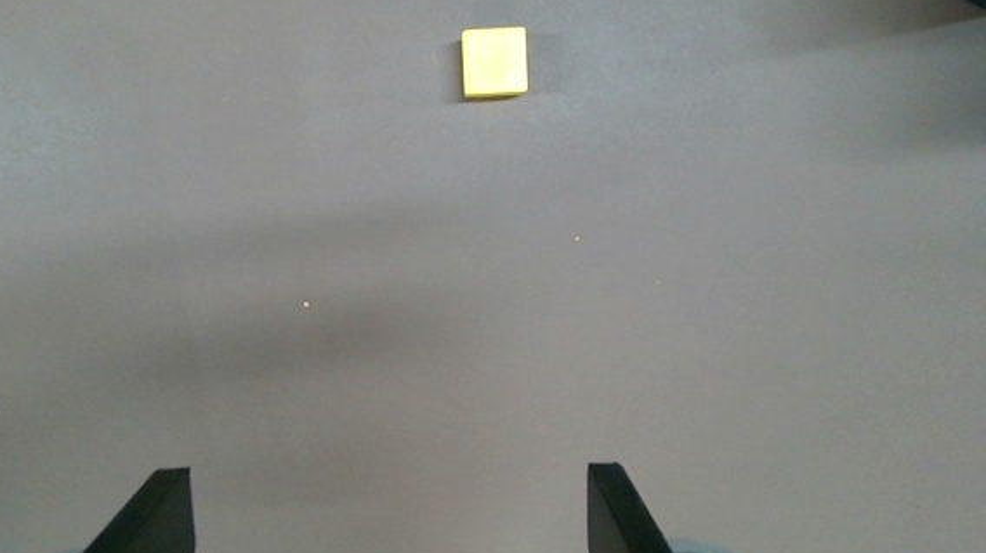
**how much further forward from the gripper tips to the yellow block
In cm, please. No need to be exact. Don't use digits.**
thirty-seven centimetres

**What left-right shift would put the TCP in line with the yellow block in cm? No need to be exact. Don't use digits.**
six centimetres right

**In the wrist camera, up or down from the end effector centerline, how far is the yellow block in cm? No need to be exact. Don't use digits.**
sixteen centimetres up

